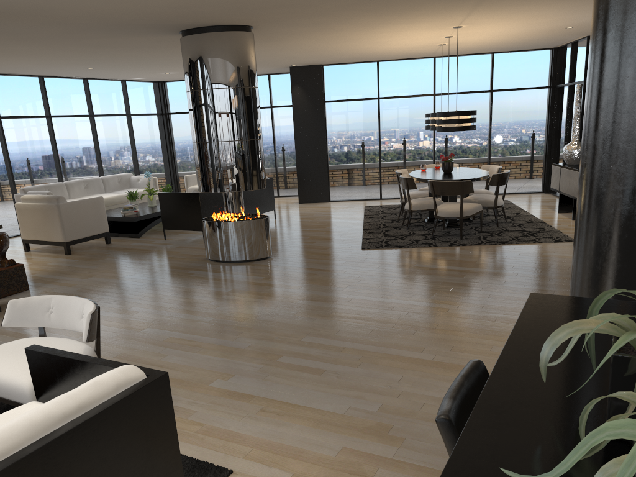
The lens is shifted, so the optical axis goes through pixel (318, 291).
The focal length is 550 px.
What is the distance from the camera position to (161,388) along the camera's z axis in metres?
2.10

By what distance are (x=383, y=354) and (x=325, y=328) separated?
73 centimetres

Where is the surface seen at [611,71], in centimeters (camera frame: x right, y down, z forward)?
(124, -93, 232)

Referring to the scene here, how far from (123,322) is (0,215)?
614 cm

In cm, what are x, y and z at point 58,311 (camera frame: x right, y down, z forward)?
(-166, 13, 349)

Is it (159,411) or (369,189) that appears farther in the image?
(369,189)

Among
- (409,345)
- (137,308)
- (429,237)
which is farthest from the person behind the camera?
(429,237)

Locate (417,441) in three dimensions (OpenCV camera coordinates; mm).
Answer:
(526, 796, 2892)

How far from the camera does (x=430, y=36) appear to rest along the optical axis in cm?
794

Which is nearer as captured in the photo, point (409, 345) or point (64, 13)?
point (409, 345)

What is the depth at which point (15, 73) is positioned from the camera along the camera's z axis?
9.42 m

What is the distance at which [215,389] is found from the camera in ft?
11.8

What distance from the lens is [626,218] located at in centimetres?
242

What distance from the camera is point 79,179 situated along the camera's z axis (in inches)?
416

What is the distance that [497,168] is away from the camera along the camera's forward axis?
8804 mm

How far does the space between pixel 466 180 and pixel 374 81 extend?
436 cm

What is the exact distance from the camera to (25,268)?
7.32 metres

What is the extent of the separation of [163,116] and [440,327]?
34.0 feet

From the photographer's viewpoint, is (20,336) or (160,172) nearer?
(20,336)

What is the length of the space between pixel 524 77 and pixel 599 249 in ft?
30.9

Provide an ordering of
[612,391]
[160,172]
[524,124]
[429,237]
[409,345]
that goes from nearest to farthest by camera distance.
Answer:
[612,391] → [409,345] → [429,237] → [524,124] → [160,172]

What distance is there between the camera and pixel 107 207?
10395 mm

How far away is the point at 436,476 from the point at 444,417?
4.81 feet
